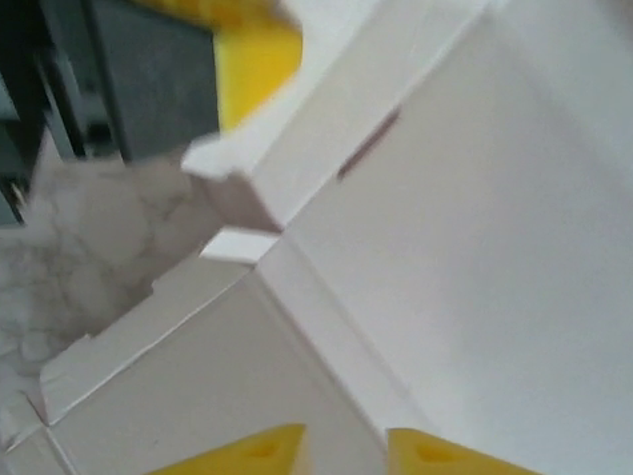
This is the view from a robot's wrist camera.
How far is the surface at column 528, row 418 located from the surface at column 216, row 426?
Estimated: 0.155 metres.
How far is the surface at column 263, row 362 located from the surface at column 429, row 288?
Estimated: 0.110 metres.
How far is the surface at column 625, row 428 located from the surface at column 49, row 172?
Estimated: 0.306 metres.
